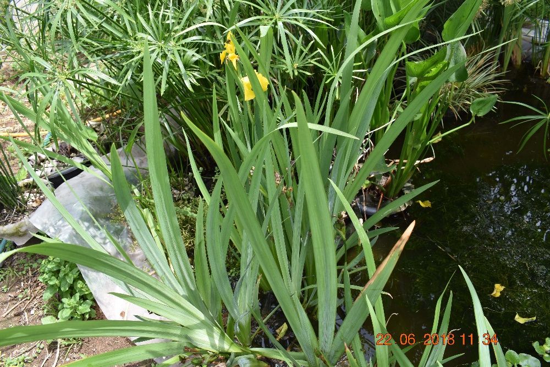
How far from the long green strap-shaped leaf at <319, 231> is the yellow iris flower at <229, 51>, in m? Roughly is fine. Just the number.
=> 0.66
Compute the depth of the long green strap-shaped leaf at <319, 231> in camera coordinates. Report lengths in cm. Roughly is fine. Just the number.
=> 141
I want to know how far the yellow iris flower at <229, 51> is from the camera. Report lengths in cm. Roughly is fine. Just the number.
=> 168
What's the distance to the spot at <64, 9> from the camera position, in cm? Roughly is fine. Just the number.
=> 193
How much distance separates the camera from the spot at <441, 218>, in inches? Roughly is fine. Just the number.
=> 92
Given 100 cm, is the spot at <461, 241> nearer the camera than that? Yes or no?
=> no
